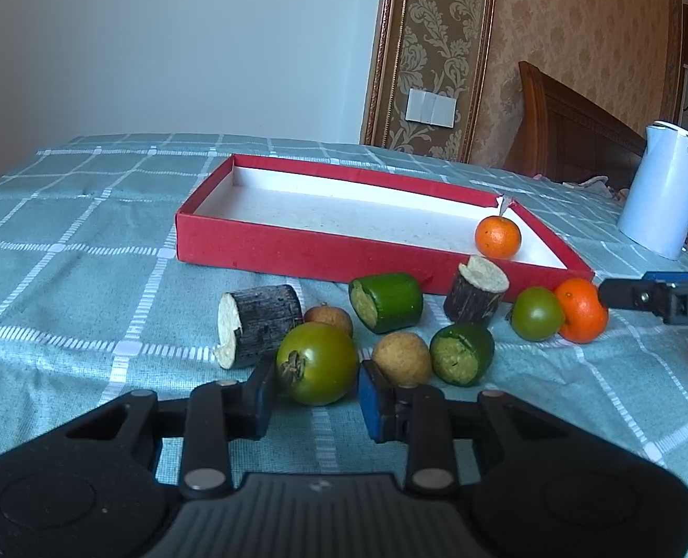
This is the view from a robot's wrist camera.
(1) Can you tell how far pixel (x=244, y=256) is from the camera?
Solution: about 9.4 inches
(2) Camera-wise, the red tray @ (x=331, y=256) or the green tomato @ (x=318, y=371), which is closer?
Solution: the green tomato
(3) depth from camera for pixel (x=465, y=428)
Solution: about 3.7 inches
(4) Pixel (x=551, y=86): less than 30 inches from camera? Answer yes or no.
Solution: no
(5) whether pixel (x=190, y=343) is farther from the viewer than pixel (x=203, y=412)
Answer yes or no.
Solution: yes
